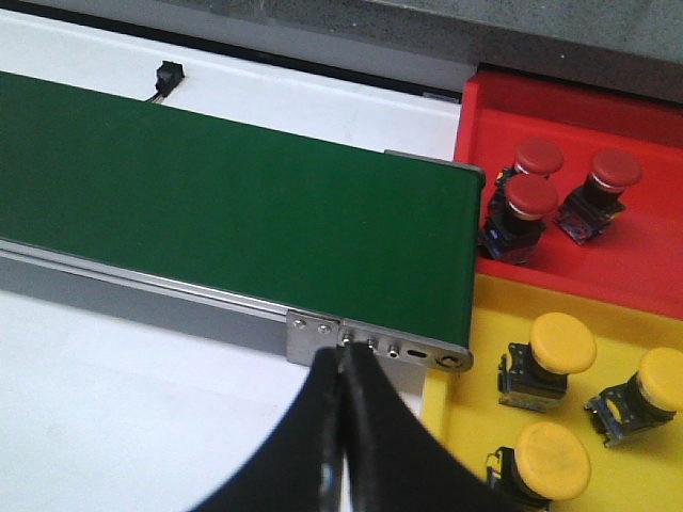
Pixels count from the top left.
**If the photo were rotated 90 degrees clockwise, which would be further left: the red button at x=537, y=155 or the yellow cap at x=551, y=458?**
the yellow cap

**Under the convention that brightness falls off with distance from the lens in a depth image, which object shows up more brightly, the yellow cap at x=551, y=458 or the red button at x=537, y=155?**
the yellow cap

